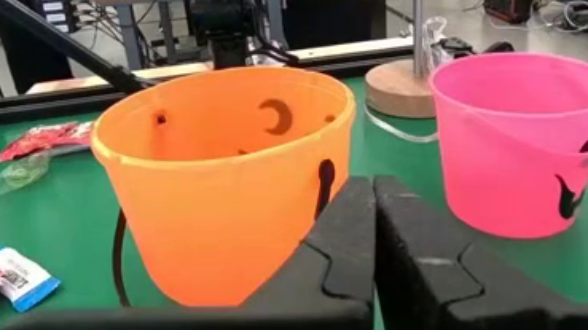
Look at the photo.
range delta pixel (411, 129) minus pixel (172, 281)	251 mm
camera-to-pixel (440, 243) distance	74 mm
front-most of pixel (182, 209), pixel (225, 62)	pixel (182, 209)
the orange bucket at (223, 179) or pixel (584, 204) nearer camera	the orange bucket at (223, 179)
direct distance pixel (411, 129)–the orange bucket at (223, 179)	363 mm
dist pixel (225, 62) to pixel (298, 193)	474 mm
